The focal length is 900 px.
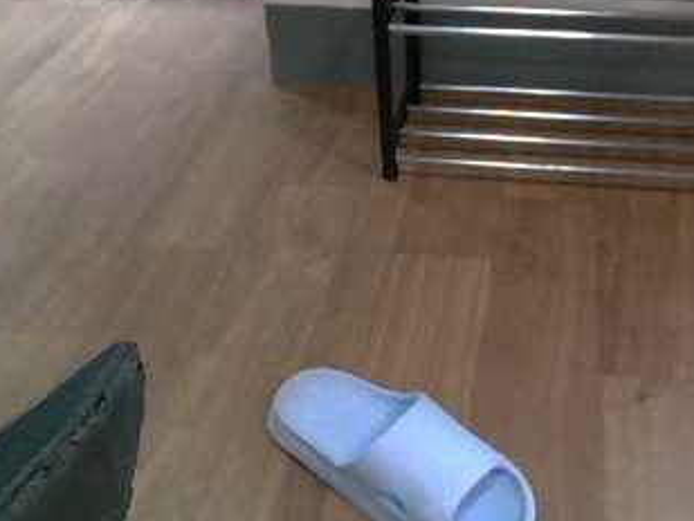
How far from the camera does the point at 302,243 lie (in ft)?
3.129

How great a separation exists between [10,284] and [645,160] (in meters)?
0.710

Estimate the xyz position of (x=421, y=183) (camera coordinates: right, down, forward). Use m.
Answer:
(0.086, -0.090, 1.024)

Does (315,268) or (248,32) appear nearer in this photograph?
(315,268)

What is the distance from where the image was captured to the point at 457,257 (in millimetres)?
915

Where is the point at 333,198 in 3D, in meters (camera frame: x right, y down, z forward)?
(-0.014, -0.070, 1.013)

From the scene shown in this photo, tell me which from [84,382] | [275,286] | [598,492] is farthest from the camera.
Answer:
[275,286]

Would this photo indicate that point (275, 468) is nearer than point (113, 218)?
Yes

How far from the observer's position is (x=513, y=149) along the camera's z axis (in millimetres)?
1070

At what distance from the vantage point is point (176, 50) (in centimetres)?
134.4

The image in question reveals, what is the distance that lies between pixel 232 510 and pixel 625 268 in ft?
1.430

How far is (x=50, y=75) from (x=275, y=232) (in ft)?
1.773

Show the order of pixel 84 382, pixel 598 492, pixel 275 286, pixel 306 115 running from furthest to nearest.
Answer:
1. pixel 306 115
2. pixel 275 286
3. pixel 598 492
4. pixel 84 382

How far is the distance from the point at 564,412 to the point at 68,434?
0.702 meters

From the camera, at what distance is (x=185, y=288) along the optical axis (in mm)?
911

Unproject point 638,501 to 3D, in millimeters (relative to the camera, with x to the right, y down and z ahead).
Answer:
(222, 183, 678)

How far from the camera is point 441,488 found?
63.1cm

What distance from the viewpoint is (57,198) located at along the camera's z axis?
3.478ft

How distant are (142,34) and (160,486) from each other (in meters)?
0.867

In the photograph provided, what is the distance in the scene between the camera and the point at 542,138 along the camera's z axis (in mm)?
1082

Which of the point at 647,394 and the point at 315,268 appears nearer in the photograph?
the point at 647,394

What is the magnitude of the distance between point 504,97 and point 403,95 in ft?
0.454

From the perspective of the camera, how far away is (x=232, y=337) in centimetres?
85.1
